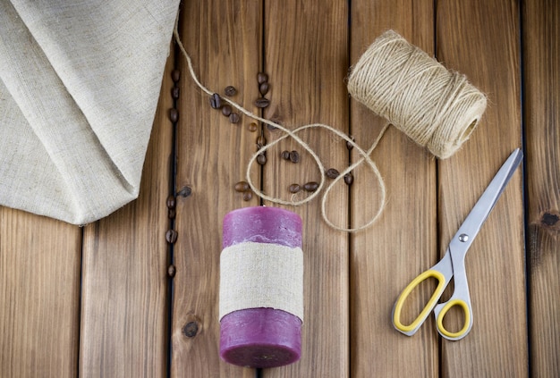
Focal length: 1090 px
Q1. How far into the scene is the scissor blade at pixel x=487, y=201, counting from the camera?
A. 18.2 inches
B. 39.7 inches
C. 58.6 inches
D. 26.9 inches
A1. B.

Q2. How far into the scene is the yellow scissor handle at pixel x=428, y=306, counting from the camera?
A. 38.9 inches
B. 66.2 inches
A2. A.

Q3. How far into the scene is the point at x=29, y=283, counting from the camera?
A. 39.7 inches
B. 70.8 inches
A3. A.

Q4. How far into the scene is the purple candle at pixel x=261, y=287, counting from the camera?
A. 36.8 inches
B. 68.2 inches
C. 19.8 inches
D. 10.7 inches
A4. A.

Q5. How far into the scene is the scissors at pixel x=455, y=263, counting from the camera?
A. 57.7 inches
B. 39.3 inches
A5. B.

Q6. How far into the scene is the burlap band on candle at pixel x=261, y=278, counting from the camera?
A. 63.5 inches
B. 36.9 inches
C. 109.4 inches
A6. B.

